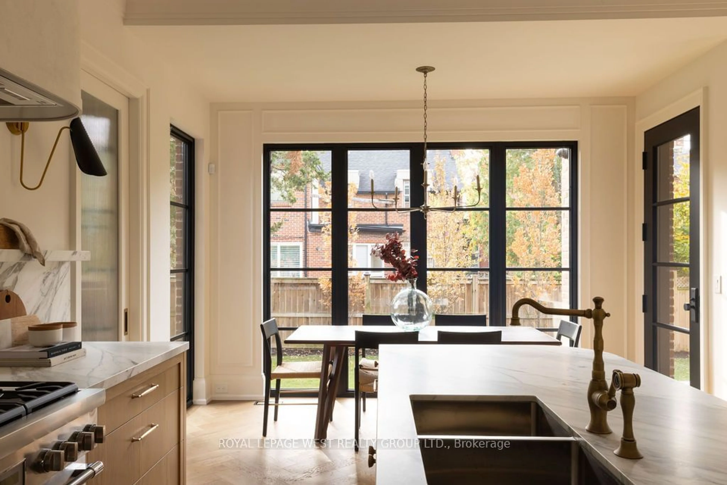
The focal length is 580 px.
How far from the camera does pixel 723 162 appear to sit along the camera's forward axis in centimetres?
349

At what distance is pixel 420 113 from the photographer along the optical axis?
494 cm

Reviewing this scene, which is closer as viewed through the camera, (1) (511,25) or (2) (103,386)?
(2) (103,386)

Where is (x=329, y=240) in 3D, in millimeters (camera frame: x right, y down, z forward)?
(-300, -15, 5070)

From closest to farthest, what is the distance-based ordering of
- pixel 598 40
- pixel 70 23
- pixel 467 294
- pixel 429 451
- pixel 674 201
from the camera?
pixel 429 451 → pixel 70 23 → pixel 598 40 → pixel 674 201 → pixel 467 294

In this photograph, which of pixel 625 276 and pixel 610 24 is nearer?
pixel 610 24

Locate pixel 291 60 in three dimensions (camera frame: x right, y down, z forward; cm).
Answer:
(-48, -122, 387)

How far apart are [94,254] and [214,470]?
1.39m

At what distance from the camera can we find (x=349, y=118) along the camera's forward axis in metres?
4.96

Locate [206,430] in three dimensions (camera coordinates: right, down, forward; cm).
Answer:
(-111, 133, 408)

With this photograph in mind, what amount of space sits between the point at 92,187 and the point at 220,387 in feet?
8.22

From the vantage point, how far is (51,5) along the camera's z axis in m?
1.88

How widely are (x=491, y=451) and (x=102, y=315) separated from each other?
2514mm

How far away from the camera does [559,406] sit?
1.41 meters

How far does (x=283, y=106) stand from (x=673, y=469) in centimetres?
444

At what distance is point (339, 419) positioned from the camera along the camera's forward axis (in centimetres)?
433

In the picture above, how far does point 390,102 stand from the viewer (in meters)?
4.93

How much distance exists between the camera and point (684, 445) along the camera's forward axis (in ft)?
3.70

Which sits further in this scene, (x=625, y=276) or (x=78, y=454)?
(x=625, y=276)

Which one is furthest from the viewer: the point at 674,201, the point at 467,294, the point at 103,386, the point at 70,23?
the point at 467,294

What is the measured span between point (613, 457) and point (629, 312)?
416 cm

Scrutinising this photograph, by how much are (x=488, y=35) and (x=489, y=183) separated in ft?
5.79

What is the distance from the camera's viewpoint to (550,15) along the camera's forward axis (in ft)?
10.4
